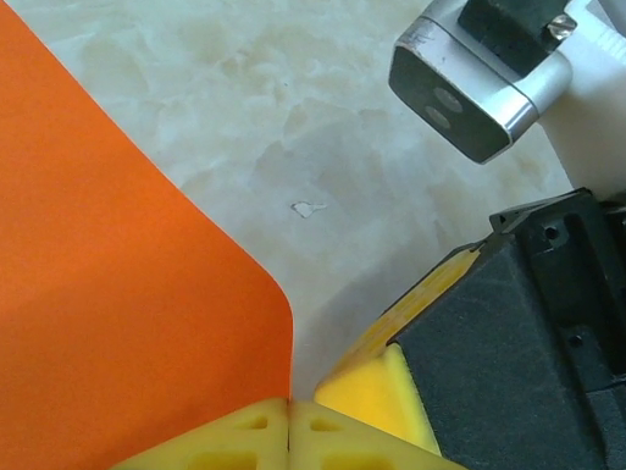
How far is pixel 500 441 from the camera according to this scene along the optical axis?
0.359 feet

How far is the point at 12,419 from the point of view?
4.65 inches

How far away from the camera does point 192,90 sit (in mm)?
186

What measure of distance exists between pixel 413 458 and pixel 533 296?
0.06 m

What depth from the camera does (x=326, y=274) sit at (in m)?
0.19

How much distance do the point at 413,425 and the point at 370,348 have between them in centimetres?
2.4

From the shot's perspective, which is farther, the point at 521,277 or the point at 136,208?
the point at 136,208

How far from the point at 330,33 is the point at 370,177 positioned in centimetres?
7.9

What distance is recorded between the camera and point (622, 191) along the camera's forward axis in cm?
12.3

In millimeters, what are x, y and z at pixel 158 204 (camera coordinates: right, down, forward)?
(-53, -10, 162)

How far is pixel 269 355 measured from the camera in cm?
16.5

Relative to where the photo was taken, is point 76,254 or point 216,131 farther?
point 216,131

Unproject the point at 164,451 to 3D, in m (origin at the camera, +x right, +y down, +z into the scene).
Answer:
(-0.022, 0.032, 0.069)

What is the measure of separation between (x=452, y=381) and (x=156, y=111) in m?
0.14

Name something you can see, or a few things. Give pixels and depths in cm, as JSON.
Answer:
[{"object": "sheet", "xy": [61, 271], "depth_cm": 13.7}, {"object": "small white chip", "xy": [308, 209], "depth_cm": 19.7}]

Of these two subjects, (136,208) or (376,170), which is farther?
(376,170)

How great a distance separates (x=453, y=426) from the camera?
11.1 cm

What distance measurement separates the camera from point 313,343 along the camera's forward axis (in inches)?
6.93
